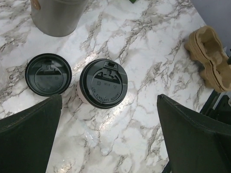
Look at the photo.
Does the TCP fall short of the loose black lid at [47, 74] after 0.08 m along its heading? Write 1 for yes and 0 for no.
Answer: 1
what sideways move puts the gripper in line with the loose black lid at [47, 74], in m? Digits only. Positive means left.
Answer: +0.139
